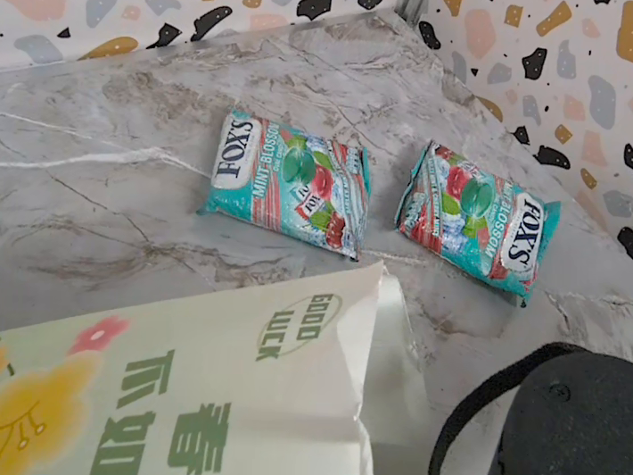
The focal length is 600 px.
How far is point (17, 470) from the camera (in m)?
0.17
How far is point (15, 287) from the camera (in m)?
0.42
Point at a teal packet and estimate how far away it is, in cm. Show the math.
Location: (288, 179)
Endpoints: (216, 160), (366, 206)
Apparent size = √((366 - 216)² + (206 - 160)²) = 157 px
True size ≈ 14.0 cm
Distance = focal length · true size / apparent size = 600 · 14.0 / 157 = 53.5 cm
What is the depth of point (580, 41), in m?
0.72
